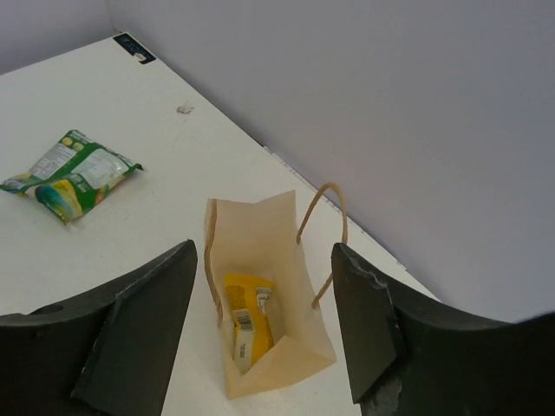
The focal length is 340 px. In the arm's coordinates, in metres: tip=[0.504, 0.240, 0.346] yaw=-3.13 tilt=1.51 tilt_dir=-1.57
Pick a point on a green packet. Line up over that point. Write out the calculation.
Green packet: pixel (74, 177)
Spot straight below the gripper: (231, 375)
Gap right in the picture ≈ -0.239 m
Gap up in the picture ≈ 0.237 m
Picture right, in the arm's axes = (cos(yaw), sin(yaw)) = (cos(-3.13), sin(-3.13)) = (-1.000, -0.012)
Picture up, in the arm's axes = (-sin(yaw), cos(yaw)) = (0.012, -1.000)
Move = gap right × picture right + gap up × picture up = -0.239 × (-1.000, -0.012) + 0.237 × (0.012, -1.000) = (0.242, -0.234) m
Goal = tip + move = (0.504, 0.240) + (0.242, -0.234) = (0.746, 0.006) m
Distance to move = √(0.242² + (-0.234)²) = 0.337 m
Lined up to begin with (within 0.02 m)? 0.337 ≥ 0.02, so no
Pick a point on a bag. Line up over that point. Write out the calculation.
Bag: pixel (253, 238)
Spot straight below the gripper: (231, 375)
Gap right in the picture ≈ 0.008 m
Gap up in the picture ≈ 0.111 m
Picture right, in the arm's axes = (cos(yaw), sin(yaw)) = (cos(-3.13), sin(-3.13)) = (-1.000, -0.012)
Picture up, in the arm's axes = (-sin(yaw), cos(yaw)) = (0.012, -1.000)
Move = gap right × picture right + gap up × picture up = 0.008 × (-1.000, -0.012) + 0.111 × (0.012, -1.000) = (-0.007, -0.111) m
Goal = tip + move = (0.504, 0.240) + (-0.007, -0.111) = (0.497, 0.129) m
Distance to move = √((-0.007)² + (-0.111)²) = 0.111 m
Lined up to begin with (within 0.02 m)? 0.111 ≥ 0.02, so no
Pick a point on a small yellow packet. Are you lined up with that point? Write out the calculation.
Small yellow packet: pixel (249, 292)
Spot straight below the gripper: (231, 375)
Gap right in the picture ≈ 0.014 m
Gap up in the picture ≈ 0.092 m
Picture right, in the arm's axes = (cos(yaw), sin(yaw)) = (cos(-3.13), sin(-3.13)) = (-1.000, -0.012)
Picture up, in the arm's axes = (-sin(yaw), cos(yaw)) = (0.012, -1.000)
Move = gap right × picture right + gap up × picture up = 0.014 × (-1.000, -0.012) + 0.092 × (0.012, -1.000) = (-0.013, -0.092) m
Goal = tip + move = (0.504, 0.240) + (-0.013, -0.092) = (0.491, 0.148) m
Distance to move = √((-0.013)² + (-0.092)²) = 0.093 m
Lined up (within 0.02 m)? 0.093 ≥ 0.02, so no
